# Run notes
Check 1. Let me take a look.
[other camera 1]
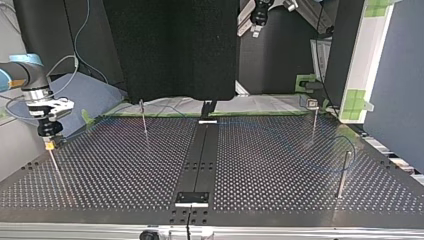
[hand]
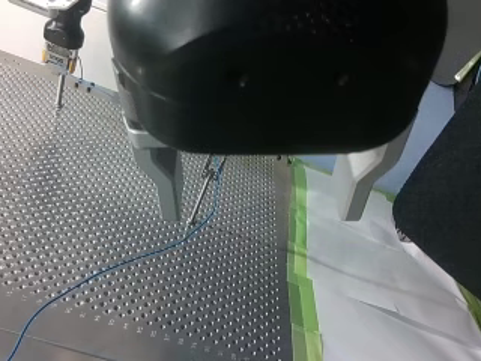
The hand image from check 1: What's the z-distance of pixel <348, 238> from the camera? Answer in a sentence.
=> I'd say 1.020 m.
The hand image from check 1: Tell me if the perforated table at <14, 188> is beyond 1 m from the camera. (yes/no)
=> no
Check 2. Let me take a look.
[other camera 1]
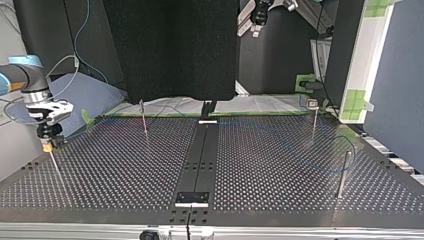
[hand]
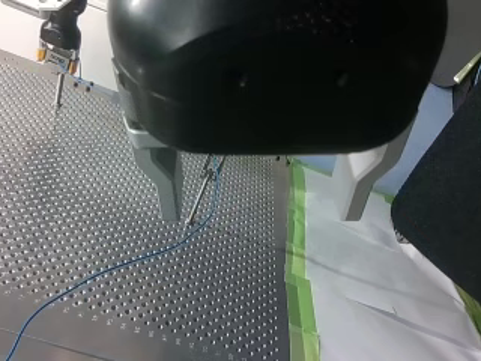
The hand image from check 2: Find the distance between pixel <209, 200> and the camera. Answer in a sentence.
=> I'd say 0.930 m.
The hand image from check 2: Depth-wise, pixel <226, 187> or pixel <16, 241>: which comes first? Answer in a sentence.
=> Pixel <16, 241> is closest.
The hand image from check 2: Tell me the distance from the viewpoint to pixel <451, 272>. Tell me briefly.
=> Approximately 1.061 m.
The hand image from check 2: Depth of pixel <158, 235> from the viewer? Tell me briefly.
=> Depth: 0.794 m.
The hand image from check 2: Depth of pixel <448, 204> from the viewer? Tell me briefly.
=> 1.064 m, roughly.
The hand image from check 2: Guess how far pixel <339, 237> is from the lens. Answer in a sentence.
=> I'd say 1.017 m.
